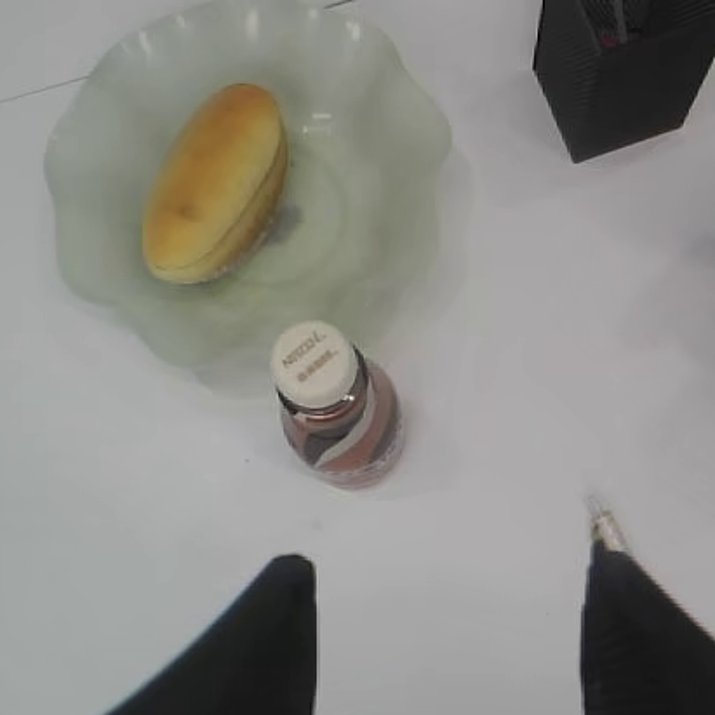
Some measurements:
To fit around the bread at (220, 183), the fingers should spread 6.1 centimeters.
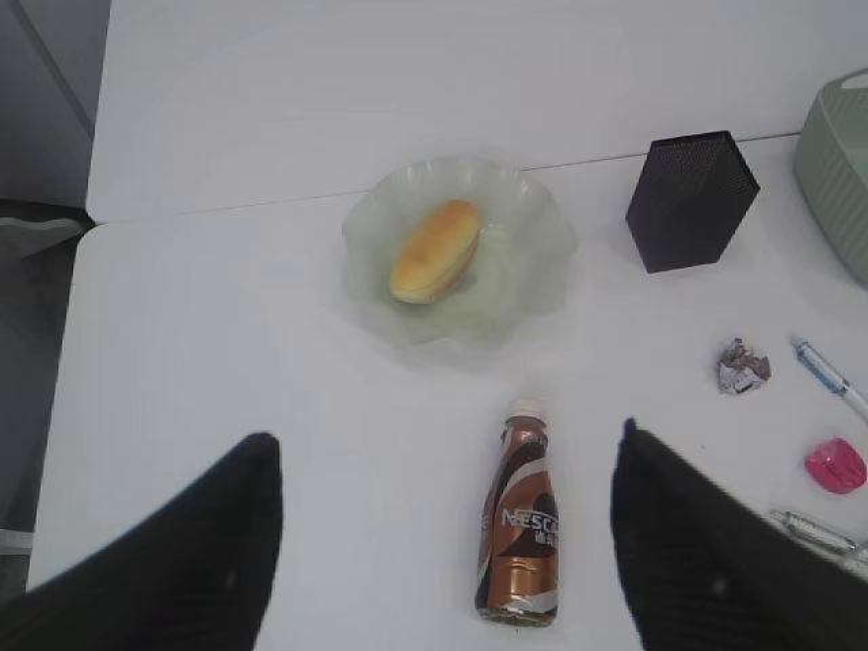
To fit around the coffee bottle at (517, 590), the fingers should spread 5.4 centimeters.
